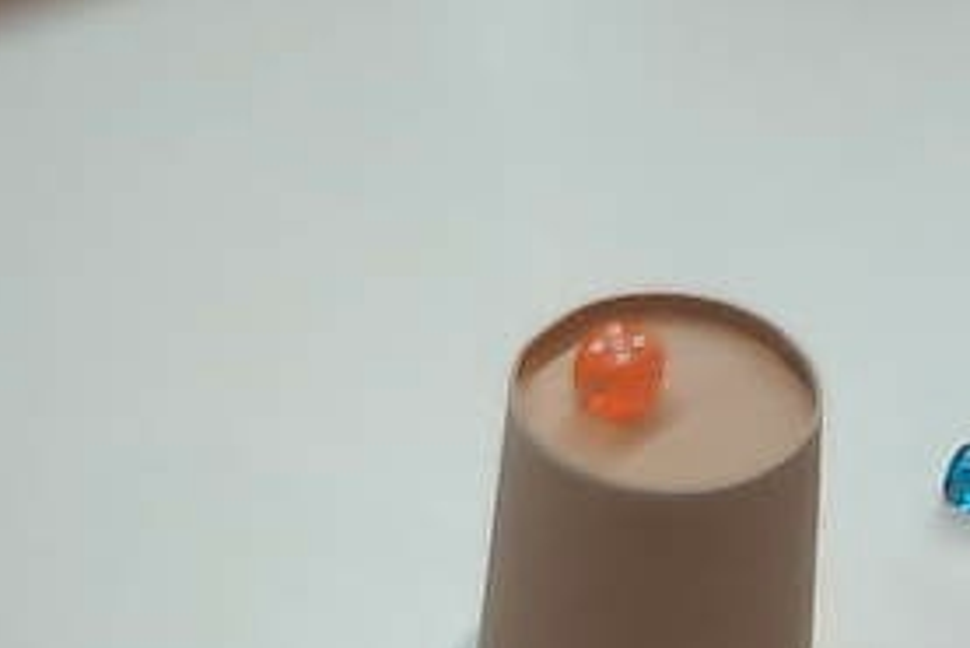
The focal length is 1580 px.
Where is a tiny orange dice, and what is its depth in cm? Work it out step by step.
Pixel: (618, 362)
Edges: (619, 320), (619, 422)
Span in the image = 422 - 320 = 102 px
Actual span ≈ 1.8 cm
Depth = focal length · actual span / span in the image = 1580 · 1.8 / 102 = 27.9 cm
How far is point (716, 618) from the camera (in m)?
0.267
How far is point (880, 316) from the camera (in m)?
0.430
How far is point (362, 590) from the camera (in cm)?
36.3
